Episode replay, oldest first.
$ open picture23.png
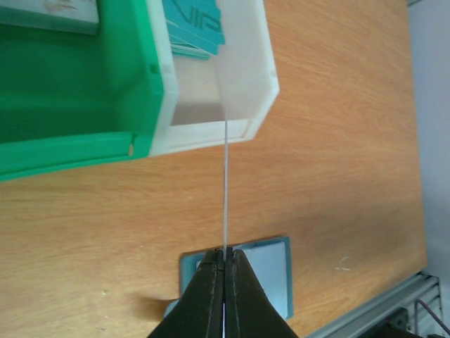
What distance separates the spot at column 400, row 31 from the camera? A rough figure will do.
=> Somewhere near 66 cm.
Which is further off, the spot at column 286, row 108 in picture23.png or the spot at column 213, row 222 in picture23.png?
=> The spot at column 286, row 108 in picture23.png is further.
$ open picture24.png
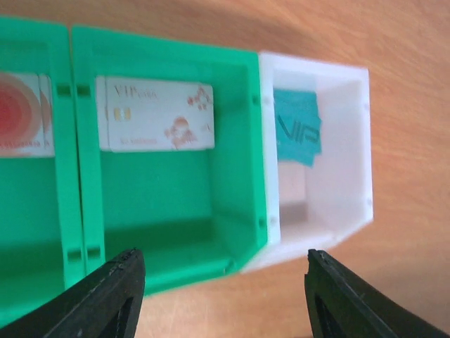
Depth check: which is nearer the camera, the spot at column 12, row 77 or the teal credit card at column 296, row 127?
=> That would be the spot at column 12, row 77.
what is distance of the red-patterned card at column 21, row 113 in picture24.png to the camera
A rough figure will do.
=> Looks like 19 cm.
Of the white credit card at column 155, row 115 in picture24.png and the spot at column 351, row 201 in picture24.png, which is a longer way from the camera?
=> I think the spot at column 351, row 201 in picture24.png.
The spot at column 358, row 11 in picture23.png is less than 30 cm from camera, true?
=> No
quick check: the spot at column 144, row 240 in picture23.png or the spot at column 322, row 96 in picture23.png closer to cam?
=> The spot at column 144, row 240 in picture23.png is in front.
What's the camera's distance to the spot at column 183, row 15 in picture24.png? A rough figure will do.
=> It's 25 cm away.
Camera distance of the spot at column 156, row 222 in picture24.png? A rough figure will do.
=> That's 24 cm.
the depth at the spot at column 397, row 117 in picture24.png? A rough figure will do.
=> The spot at column 397, row 117 in picture24.png sits about 40 cm away.
